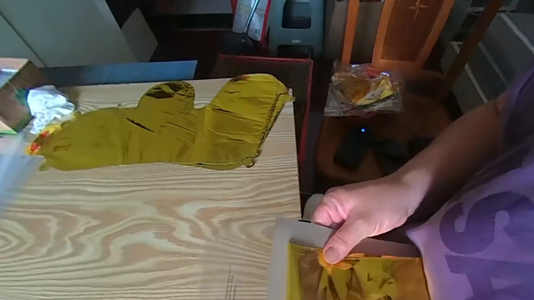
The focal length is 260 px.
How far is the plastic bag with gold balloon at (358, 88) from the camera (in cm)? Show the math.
Endpoints: (328, 88), (402, 88)
Physical size ~ 23.8 cm
Size in the image = 402 - 328 = 74 px
Depth = focal length * physical size / size in the image = 260 * 23.8 / 74 = 83.6 cm
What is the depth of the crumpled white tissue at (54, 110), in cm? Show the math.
Endpoints: (38, 87), (38, 134)
Physical size ~ 8.9 cm
Size in the image = 134 - 87 = 47 px
Depth = focal length * physical size / size in the image = 260 * 8.9 / 47 = 49.2 cm
